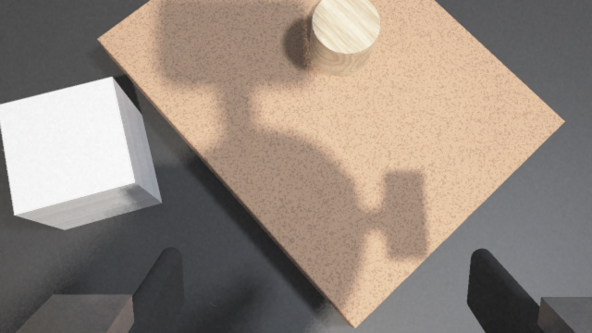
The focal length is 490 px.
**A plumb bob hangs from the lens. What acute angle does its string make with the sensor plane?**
75 deg.

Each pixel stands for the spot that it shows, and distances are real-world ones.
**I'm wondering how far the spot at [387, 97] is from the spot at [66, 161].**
15 cm.

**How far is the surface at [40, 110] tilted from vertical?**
90 deg.

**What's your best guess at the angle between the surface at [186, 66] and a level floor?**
0 deg.

